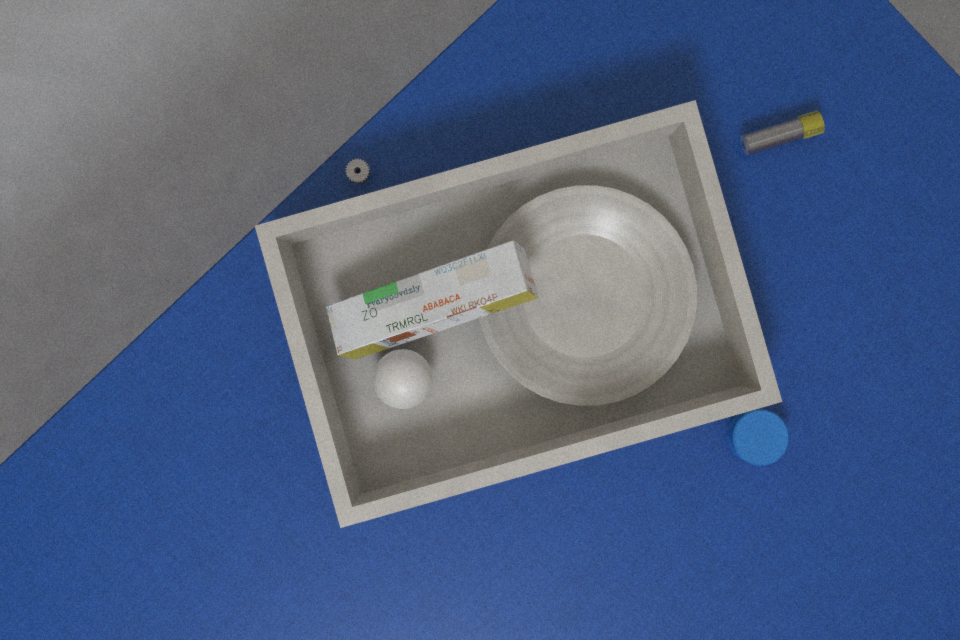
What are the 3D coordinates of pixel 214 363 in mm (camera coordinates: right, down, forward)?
(-238, 39, 960)

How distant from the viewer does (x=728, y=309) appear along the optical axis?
92.0 cm

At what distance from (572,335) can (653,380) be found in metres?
0.082

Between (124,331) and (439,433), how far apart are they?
84.5 cm

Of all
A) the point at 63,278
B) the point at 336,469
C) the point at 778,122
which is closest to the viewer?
the point at 336,469

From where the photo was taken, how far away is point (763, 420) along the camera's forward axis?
36.91 inches

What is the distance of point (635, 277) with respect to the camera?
954 mm

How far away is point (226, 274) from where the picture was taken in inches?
37.83

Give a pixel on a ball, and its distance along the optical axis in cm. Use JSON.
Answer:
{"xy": [402, 379], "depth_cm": 90.5}

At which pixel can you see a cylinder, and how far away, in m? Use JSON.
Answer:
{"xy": [758, 436], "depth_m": 0.937}

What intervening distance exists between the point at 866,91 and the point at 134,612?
0.807 meters

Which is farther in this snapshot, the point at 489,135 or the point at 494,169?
the point at 489,135

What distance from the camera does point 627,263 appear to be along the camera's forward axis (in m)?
0.954

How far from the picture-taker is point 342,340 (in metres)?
0.912

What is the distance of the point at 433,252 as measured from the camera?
37.72 inches

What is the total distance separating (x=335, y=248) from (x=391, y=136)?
0.113m

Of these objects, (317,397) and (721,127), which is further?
(721,127)

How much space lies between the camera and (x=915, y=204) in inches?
37.86

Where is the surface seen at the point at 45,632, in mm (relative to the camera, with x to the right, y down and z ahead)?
(-389, 280, 958)
